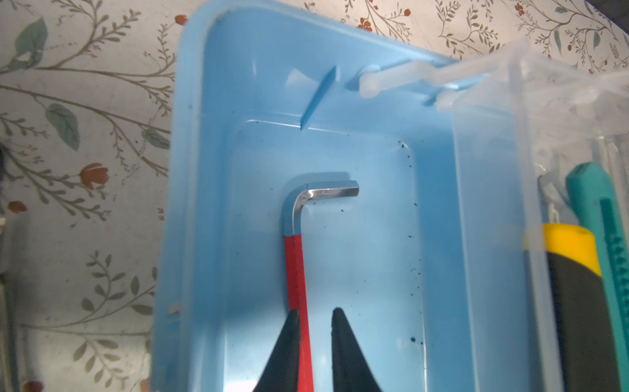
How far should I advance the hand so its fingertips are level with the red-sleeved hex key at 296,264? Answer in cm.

3.7 centimetres

